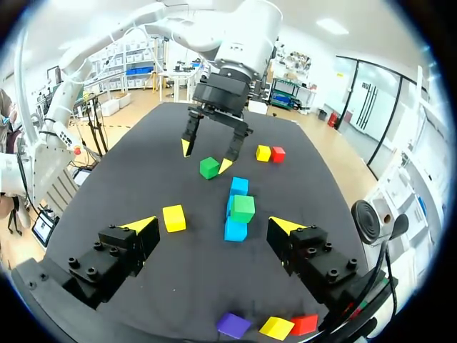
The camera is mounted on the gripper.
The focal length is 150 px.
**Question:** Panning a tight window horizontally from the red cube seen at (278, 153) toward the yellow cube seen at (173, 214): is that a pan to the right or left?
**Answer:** left

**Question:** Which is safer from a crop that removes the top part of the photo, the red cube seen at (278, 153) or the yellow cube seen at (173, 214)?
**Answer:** the yellow cube

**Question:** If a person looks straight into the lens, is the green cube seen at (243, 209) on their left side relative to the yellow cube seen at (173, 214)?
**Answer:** yes

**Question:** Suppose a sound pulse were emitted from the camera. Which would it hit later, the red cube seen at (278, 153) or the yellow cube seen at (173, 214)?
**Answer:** the red cube

